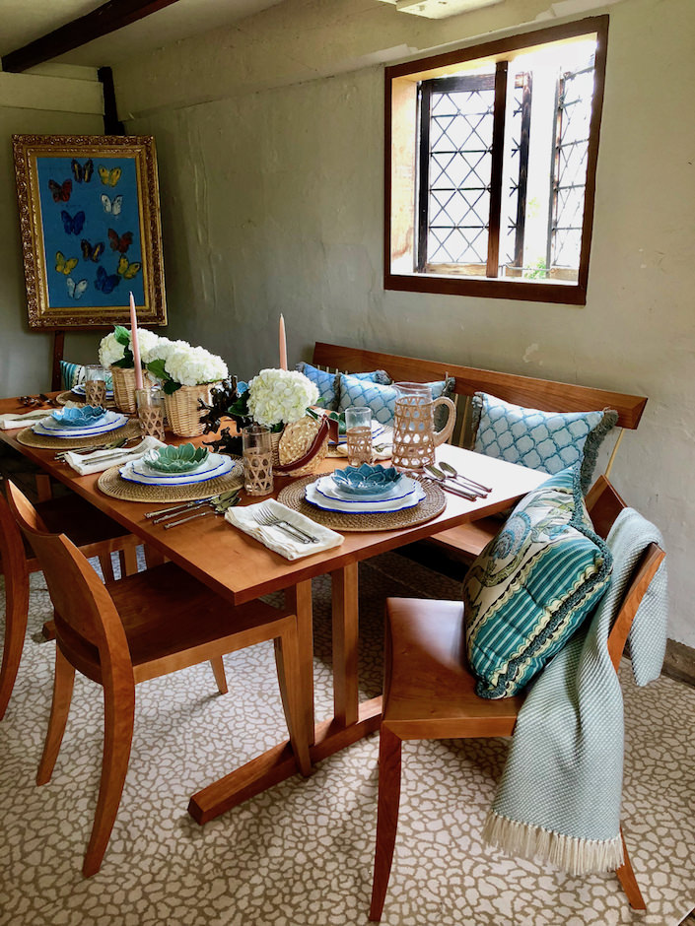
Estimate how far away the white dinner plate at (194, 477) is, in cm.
205.1
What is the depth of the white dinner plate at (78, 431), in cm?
256.8
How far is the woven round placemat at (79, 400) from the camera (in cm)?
310.2
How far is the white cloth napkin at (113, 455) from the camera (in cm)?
226.6
